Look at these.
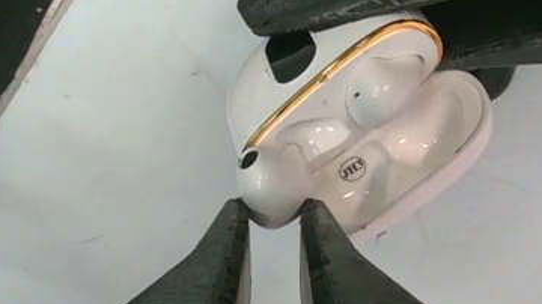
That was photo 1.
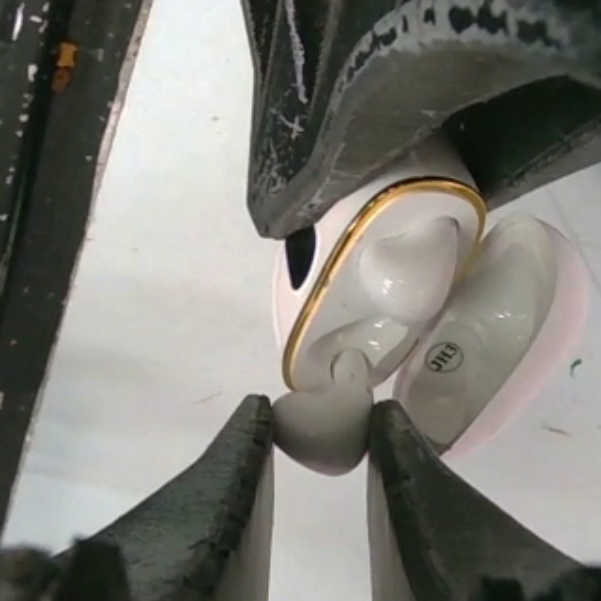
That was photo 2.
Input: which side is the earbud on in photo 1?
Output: right
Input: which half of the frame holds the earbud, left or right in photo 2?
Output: right
